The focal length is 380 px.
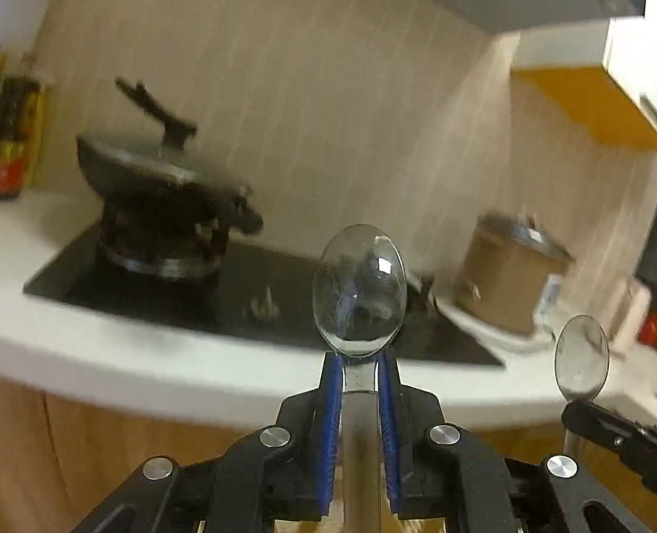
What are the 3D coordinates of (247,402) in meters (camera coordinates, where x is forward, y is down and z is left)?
(0.355, 0.134, 0.083)

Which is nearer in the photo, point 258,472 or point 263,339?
point 258,472

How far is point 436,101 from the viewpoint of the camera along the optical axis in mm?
918

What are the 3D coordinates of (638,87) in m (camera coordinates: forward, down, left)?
(0.675, -0.491, -0.816)

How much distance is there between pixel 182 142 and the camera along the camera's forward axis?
560 mm

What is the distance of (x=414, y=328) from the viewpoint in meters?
0.64

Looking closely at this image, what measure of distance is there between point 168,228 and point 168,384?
32.8cm

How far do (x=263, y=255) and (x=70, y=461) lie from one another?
533 millimetres

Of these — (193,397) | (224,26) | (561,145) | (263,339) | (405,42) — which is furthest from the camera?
(561,145)

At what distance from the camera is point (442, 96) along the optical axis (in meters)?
0.92

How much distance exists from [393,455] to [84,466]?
463 millimetres

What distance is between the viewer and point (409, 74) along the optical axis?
0.87m

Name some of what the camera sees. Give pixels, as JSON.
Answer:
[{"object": "clear spoon", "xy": [359, 294]}]

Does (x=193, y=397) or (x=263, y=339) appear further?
(x=263, y=339)

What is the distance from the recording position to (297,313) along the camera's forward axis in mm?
550

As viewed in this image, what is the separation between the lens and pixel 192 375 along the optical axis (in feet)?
1.12

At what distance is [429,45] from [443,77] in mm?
99

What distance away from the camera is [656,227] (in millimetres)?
1161
